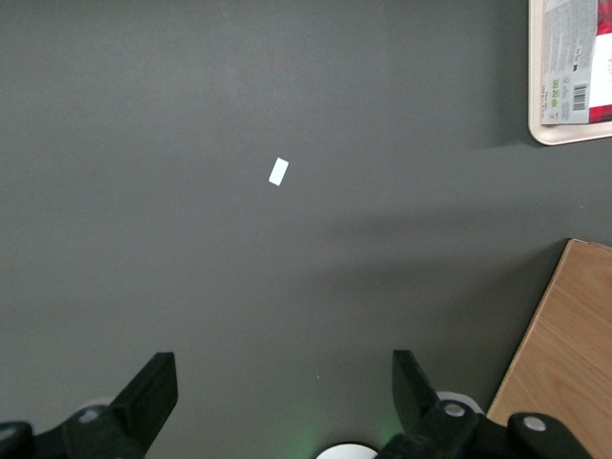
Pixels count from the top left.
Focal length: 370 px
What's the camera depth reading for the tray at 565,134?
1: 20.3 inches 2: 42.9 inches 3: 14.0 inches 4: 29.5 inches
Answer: 1: 20.3 inches
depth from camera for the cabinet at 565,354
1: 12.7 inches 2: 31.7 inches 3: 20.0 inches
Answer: 3: 20.0 inches
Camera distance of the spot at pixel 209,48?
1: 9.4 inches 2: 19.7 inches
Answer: 2: 19.7 inches
